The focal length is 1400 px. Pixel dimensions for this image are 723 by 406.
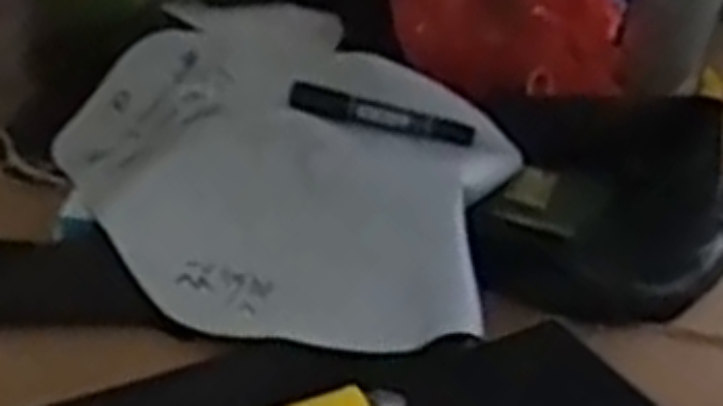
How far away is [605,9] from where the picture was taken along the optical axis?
1117 millimetres

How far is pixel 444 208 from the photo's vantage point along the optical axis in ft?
2.95

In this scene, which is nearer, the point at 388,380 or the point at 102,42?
the point at 388,380

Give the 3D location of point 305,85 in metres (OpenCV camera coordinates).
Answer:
(-0.040, -0.085, 1.033)

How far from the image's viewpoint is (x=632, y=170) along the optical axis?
3.368 feet

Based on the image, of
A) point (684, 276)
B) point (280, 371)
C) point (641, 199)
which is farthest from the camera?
point (641, 199)

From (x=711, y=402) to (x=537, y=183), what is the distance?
0.21 metres

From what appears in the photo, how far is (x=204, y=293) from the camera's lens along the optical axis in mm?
907

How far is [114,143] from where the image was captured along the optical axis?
3.330ft

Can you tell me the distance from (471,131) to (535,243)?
0.363 feet

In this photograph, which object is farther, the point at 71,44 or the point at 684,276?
the point at 71,44

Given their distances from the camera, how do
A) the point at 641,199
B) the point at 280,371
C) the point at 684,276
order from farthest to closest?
the point at 641,199 → the point at 684,276 → the point at 280,371

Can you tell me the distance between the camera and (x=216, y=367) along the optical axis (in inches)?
31.74

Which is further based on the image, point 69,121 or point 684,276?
point 69,121

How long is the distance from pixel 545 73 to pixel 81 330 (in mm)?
419

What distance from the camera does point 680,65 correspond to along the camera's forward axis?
3.586ft

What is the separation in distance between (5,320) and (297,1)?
1.202ft

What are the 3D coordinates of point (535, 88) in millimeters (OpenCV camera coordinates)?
(136, -90, 1092)

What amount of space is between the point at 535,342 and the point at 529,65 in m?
0.31

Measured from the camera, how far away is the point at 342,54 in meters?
1.05

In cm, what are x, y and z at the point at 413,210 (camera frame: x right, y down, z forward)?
(3.4, 0.5, 90.6)

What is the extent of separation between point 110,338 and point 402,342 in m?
0.18

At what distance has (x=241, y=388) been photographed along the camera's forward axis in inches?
31.81
